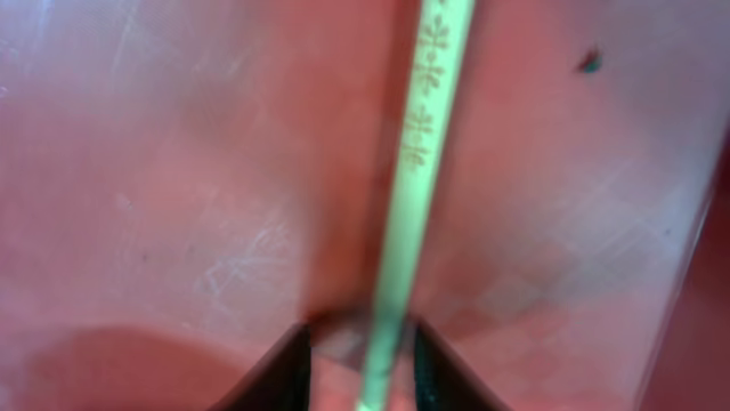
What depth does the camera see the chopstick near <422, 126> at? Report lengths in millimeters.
67 millimeters
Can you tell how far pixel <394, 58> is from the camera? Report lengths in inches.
2.5 inches
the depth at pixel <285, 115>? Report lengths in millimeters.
70 millimeters
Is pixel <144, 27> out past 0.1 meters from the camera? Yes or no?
no
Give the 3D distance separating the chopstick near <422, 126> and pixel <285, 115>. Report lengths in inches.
1.0 inches
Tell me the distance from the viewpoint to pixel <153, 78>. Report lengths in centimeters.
6.7 centimeters
